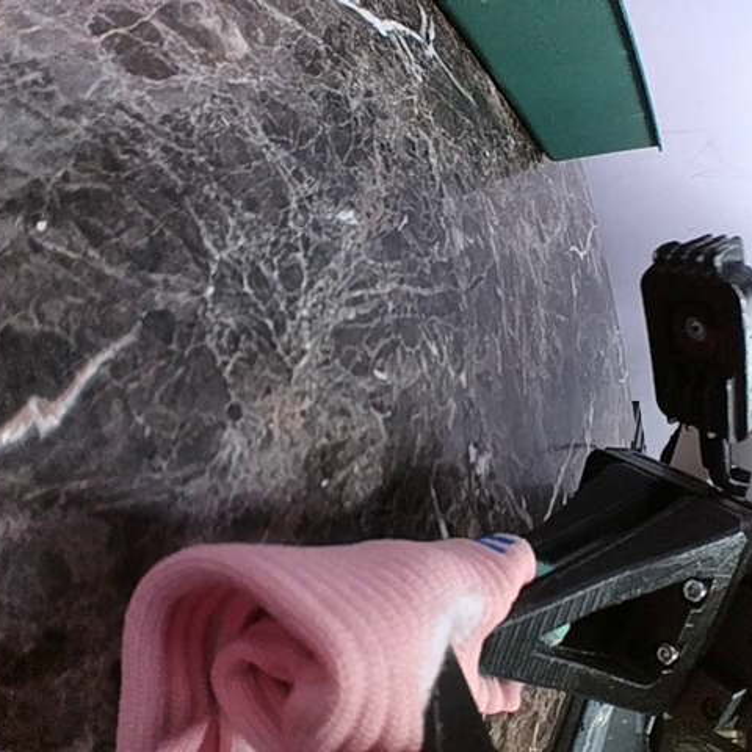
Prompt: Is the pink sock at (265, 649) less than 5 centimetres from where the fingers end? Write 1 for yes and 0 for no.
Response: 1

